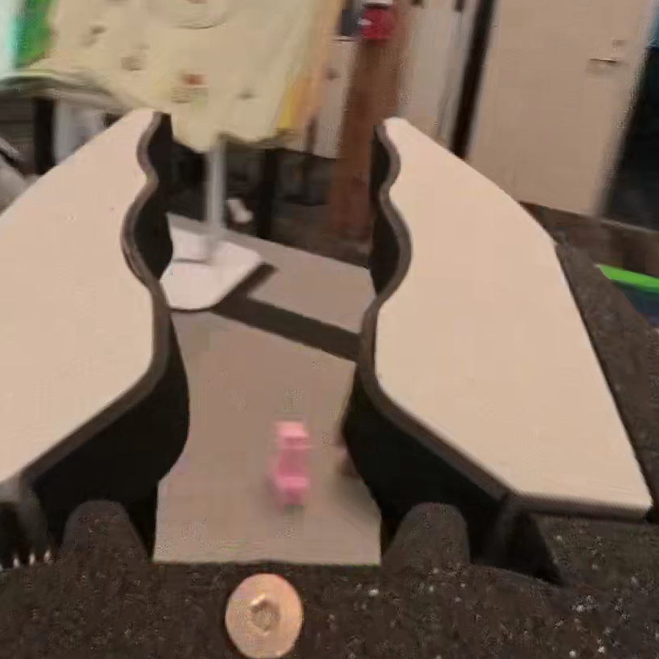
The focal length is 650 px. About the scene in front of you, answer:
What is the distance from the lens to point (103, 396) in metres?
0.07

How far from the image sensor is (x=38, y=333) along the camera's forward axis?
0.08m

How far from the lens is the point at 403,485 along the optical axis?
0.08m

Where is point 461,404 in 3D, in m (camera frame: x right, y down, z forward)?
(0.014, 0.006, 0.076)

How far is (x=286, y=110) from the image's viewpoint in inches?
19.99

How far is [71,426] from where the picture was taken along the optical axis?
0.07m

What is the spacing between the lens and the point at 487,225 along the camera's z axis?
3.83 inches

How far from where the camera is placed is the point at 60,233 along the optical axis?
8.9 cm

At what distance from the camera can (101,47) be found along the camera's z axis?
0.48 m

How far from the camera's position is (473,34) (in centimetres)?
147.1

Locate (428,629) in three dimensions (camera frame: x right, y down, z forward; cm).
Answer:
(0.7, 2.1, 5.7)
